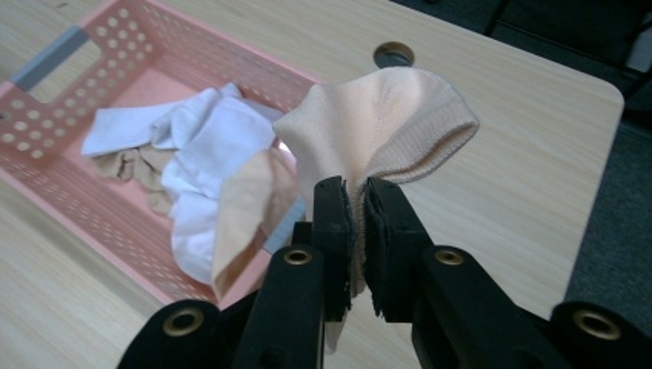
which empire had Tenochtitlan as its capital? The Aztec Empire
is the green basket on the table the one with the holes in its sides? The basket is pink, not green.
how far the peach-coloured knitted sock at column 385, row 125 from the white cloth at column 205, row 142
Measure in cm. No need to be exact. 23 centimeters
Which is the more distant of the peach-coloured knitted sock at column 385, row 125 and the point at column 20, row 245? the point at column 20, row 245
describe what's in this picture A black gripper holds up a pale peach sock-like item over a light wood table, next to a perforated basket with white and beige fabric items in it.
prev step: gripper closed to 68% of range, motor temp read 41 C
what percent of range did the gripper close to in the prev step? The gripper closed to 68% of its range.
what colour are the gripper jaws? Black
